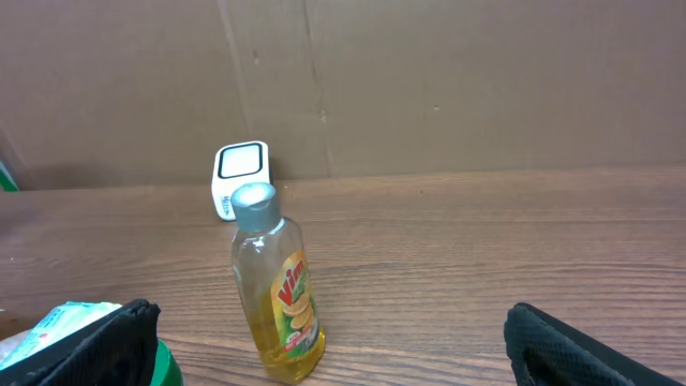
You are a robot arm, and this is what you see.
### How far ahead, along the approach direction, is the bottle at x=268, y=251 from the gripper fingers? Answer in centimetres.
12.9 centimetres.

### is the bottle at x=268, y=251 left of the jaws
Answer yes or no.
Yes.

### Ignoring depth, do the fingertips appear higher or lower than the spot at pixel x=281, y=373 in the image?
Higher.

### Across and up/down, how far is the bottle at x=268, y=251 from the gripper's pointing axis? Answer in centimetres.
5.0 centimetres left, 6.6 centimetres down.

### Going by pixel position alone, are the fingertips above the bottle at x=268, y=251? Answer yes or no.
No.

